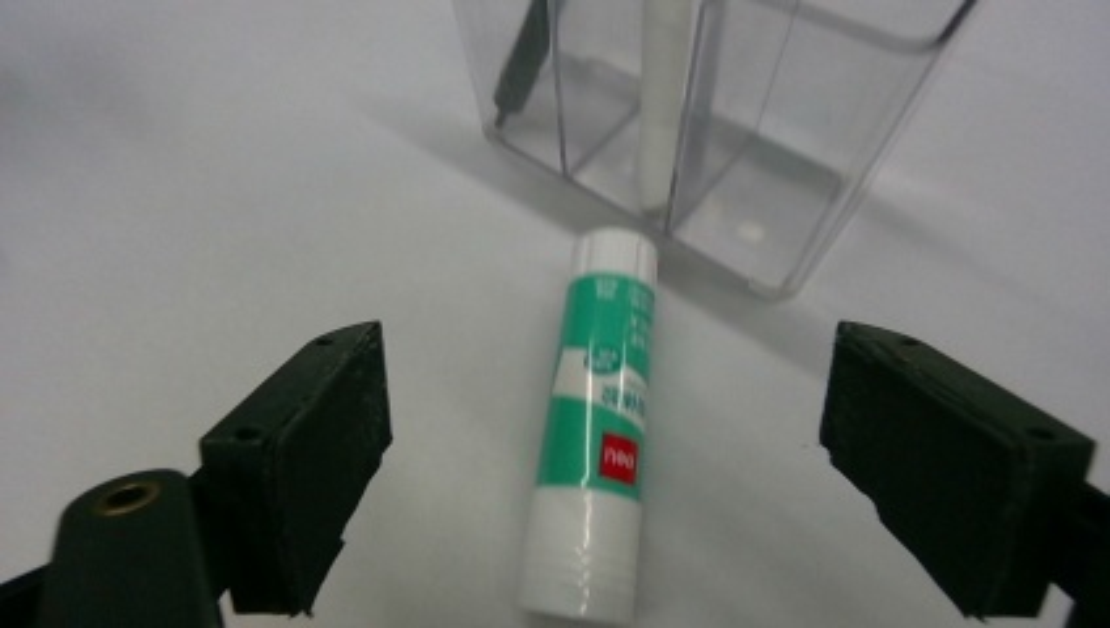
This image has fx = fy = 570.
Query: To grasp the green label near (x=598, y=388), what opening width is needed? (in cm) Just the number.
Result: 2.2
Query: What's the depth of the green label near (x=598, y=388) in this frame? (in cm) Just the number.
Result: 13.5
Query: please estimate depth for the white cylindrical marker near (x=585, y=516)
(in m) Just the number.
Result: 0.122
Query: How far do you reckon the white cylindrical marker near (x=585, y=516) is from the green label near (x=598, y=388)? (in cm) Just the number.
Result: 2.9
